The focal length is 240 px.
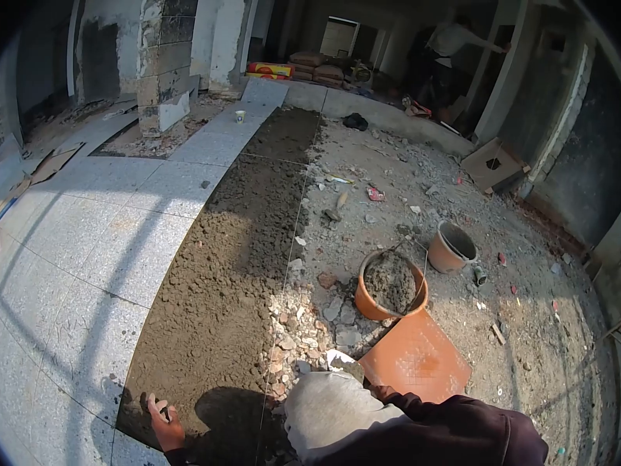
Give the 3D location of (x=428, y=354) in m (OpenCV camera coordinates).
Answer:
(0.420, 0.422, 0.689)

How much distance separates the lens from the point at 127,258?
0.68 meters

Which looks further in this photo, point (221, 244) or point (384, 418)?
point (221, 244)

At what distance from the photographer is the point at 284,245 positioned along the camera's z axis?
2.942ft

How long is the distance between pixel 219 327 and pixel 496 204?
2.54 metres

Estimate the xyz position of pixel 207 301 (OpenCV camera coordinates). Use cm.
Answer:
(-32.3, 21.1, 67.7)

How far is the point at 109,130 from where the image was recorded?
132.0 cm

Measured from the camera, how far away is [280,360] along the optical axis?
0.61m

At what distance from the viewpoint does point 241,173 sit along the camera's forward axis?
3.862ft

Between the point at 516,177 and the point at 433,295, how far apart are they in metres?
1.89

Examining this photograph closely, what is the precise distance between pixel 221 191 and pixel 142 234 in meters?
0.42

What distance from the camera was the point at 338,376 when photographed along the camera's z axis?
29.8 cm

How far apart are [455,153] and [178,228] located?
2920 mm

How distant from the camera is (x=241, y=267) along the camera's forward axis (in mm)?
796

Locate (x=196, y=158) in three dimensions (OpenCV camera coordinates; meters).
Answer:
(-0.628, -0.422, 1.170)

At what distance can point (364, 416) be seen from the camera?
0.801 ft

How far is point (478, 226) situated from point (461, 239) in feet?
2.11

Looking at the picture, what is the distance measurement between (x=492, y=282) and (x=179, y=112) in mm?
2309

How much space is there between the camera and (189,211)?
891mm

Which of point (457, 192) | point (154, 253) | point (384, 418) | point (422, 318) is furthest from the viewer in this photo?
point (457, 192)

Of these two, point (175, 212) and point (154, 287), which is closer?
point (154, 287)

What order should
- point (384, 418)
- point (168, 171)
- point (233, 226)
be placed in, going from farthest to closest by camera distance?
point (168, 171) → point (233, 226) → point (384, 418)

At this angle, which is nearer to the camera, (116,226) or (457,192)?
(116,226)
